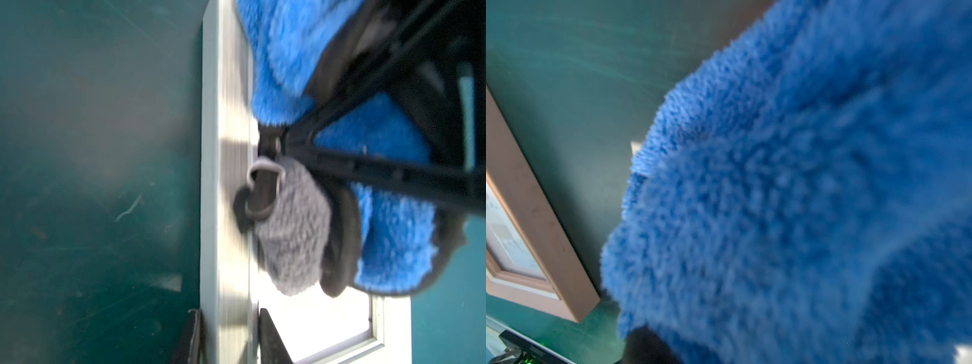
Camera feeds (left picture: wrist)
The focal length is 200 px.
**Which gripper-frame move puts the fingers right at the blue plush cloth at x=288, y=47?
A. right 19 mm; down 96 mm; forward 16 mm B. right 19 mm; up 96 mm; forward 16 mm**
B. right 19 mm; up 96 mm; forward 16 mm

